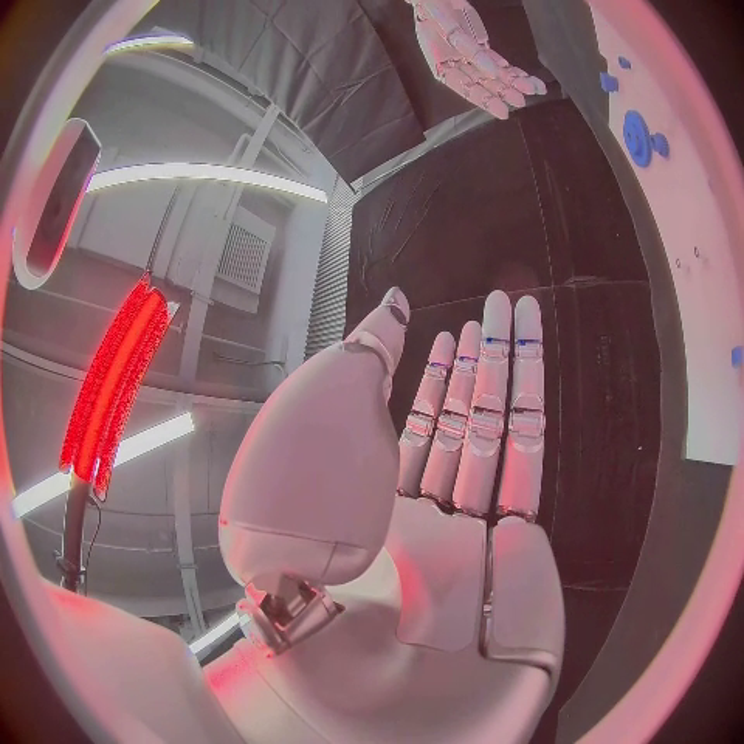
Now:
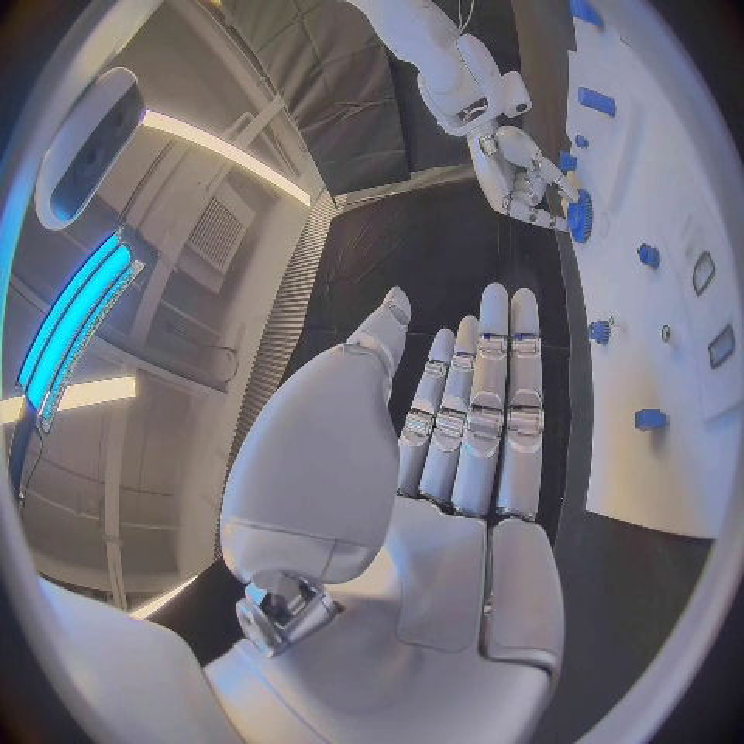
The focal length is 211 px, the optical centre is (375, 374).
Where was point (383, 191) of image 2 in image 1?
[400, 161]
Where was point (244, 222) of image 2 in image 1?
[266, 238]
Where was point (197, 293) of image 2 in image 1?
[236, 319]
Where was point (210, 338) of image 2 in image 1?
[256, 357]
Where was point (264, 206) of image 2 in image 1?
[282, 217]
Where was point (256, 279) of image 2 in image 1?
[290, 288]
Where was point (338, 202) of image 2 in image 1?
[356, 187]
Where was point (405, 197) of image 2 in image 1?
[424, 160]
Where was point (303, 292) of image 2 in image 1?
[338, 287]
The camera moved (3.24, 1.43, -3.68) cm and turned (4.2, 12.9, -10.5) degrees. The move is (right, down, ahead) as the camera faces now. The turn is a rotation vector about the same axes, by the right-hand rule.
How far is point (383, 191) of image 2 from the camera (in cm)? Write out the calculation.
Match in image 1: (400, 161)
Lens distortion: too large to triangulate
Depth by eye ≈ 117.6 cm
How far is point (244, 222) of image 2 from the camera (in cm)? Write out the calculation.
Match in image 1: (266, 238)
Lens distortion: too large to triangulate
Depth by eye ≈ 172.1 cm
